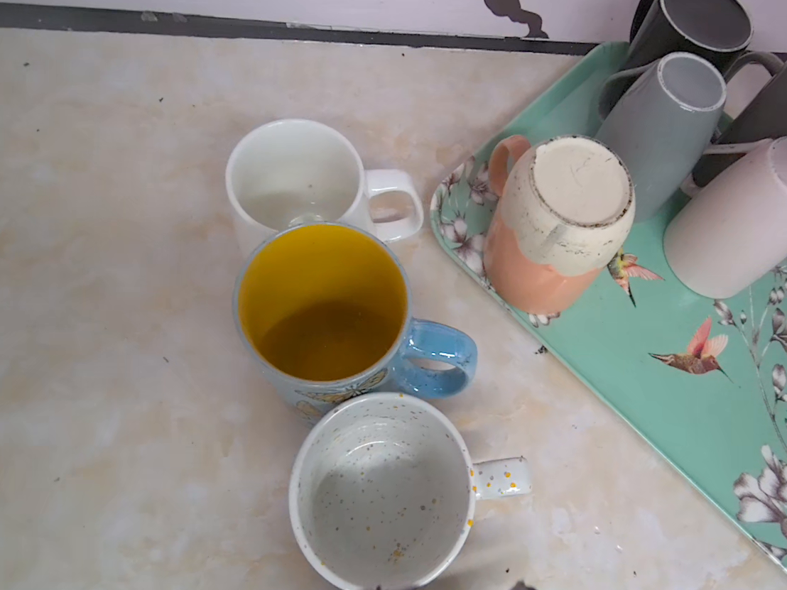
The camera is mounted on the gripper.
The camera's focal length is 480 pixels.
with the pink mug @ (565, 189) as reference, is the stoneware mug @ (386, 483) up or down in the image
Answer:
down
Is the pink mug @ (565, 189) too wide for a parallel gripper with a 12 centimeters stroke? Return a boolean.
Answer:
False
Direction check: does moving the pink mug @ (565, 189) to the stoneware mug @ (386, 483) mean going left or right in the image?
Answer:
left
